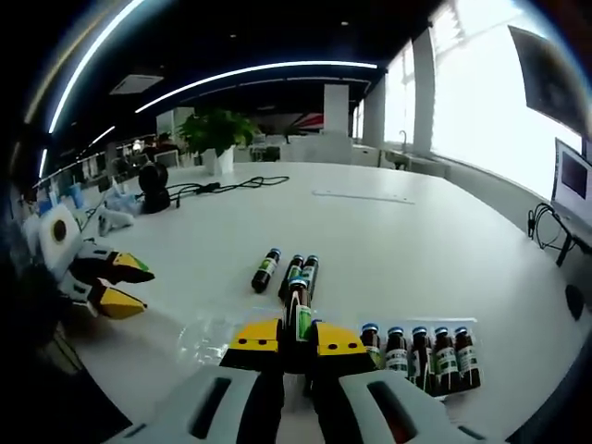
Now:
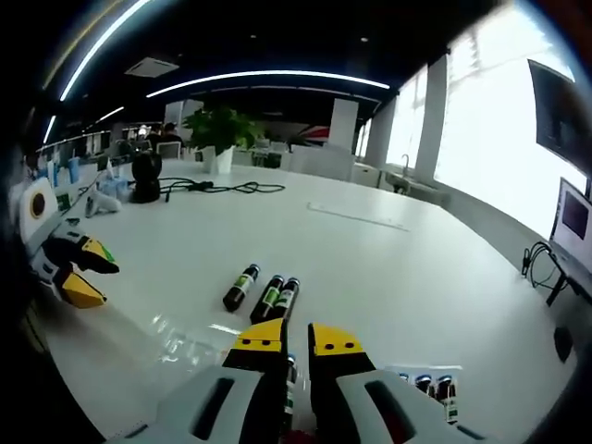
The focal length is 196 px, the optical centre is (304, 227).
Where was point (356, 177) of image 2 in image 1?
[357, 158]
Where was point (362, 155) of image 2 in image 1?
[359, 137]
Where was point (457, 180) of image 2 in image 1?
[456, 151]
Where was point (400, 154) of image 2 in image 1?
[397, 130]
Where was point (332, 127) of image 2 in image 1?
[326, 112]
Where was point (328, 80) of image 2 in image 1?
[315, 67]
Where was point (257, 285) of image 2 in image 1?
[280, 266]
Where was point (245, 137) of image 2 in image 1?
[244, 135]
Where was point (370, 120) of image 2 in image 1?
[362, 101]
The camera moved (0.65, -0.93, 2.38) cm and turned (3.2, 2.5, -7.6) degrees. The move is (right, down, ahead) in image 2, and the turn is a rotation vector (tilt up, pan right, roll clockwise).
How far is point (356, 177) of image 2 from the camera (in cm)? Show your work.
In image 1: (357, 158)
Lens distortion: small
Corrected for the turn = (357, 158) rotated by (-3.2, -2.5, 7.6) degrees = (355, 178)
Shift in x = 355 − 356 = -1 px, too small to triangulate
Estimated depth ≈ 286.7 cm
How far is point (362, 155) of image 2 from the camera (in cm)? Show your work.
In image 1: (359, 137)
Lens distortion: too large to triangulate
Estimated depth ≈ 568.8 cm
